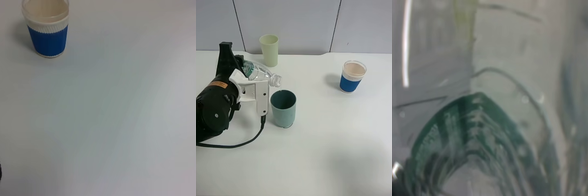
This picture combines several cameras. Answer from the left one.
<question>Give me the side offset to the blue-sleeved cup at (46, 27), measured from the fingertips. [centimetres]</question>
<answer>6.0 cm to the left.</answer>
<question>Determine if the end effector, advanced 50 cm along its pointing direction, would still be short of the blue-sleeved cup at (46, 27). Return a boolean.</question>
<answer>False</answer>
